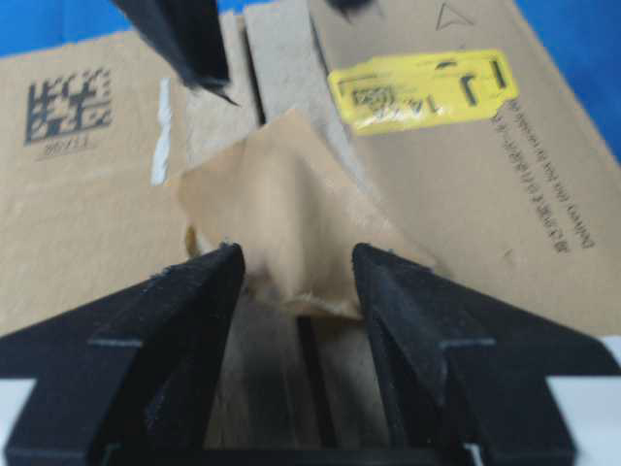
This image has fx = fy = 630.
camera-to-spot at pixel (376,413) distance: 15.2 cm.
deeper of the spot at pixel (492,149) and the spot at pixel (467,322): The spot at pixel (492,149).
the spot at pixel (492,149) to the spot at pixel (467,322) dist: 11.6 cm.
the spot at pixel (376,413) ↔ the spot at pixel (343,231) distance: 5.0 cm.
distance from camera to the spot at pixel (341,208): 18.0 cm.
